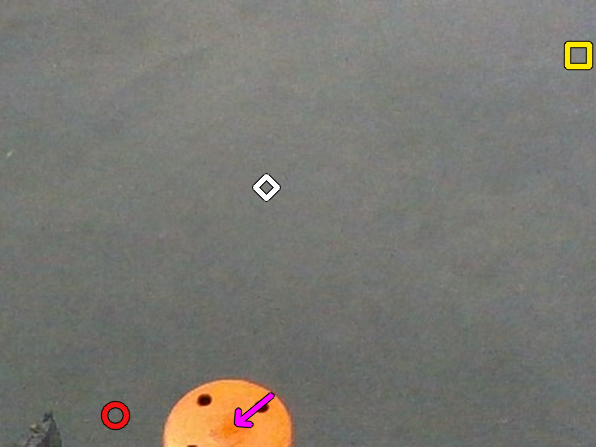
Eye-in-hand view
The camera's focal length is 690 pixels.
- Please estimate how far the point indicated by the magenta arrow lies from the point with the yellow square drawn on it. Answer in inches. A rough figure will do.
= 22
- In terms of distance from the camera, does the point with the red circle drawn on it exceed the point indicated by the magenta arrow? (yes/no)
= Yes.
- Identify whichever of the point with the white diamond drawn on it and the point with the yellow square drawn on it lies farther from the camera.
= point with the yellow square drawn on it
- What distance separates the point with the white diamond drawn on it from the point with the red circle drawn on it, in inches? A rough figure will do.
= 9
